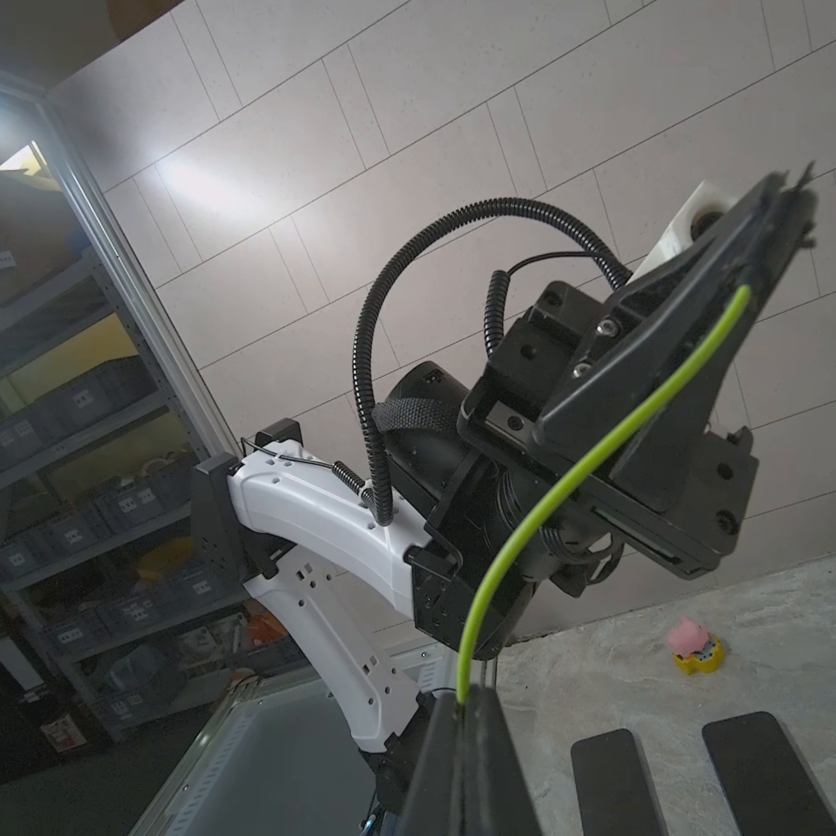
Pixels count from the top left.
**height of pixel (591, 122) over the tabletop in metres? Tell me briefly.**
Its height is 0.595 meters.

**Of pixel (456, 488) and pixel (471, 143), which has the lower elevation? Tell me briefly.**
Pixel (456, 488) is lower.

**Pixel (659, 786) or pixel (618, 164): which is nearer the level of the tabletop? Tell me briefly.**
It's pixel (659, 786).

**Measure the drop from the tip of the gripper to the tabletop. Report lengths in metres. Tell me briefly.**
The drop is 0.400 meters.

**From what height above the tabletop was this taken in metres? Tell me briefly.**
It's 0.470 meters up.

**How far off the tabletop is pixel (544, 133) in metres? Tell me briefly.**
It's 0.610 meters up.

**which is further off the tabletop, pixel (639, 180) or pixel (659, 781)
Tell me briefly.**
Pixel (639, 180) is higher.

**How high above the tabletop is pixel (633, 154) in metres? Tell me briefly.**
It's 0.544 meters up.

